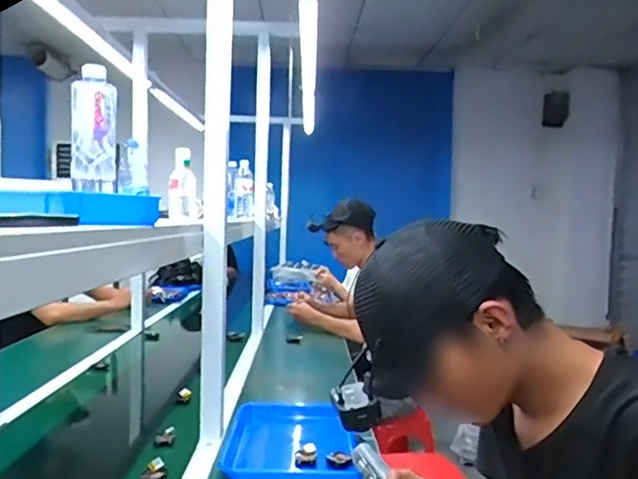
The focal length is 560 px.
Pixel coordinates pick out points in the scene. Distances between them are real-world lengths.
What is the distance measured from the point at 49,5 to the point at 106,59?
0.246 meters

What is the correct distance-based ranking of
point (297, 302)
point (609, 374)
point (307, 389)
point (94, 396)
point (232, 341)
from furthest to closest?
point (94, 396), point (297, 302), point (232, 341), point (307, 389), point (609, 374)

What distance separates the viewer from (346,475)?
89.7cm

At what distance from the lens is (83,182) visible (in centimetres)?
83.8

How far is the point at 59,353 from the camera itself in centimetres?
215.4

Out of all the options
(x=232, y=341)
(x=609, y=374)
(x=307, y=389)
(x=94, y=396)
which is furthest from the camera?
(x=94, y=396)

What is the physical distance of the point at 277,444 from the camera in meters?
1.147

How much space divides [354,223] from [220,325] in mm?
1253

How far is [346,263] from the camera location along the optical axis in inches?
93.39

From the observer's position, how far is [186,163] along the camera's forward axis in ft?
5.427

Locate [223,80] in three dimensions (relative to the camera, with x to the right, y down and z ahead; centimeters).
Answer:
(-18.3, -30.5, 107.8)

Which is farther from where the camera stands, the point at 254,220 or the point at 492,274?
the point at 254,220

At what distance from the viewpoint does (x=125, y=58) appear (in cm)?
213.2

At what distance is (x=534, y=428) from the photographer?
69.1 centimetres

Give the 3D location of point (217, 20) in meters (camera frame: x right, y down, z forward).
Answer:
(-0.190, -0.412, 1.056)

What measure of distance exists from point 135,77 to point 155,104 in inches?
23.80

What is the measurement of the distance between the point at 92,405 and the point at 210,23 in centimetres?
213.1

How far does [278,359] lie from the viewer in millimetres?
2266

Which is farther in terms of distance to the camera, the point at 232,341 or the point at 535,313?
the point at 232,341

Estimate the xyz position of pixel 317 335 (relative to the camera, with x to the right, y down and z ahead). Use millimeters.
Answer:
(-5, 364, 2125)

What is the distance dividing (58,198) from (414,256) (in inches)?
15.87

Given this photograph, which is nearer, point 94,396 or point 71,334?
point 71,334

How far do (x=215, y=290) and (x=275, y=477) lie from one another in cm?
36.4
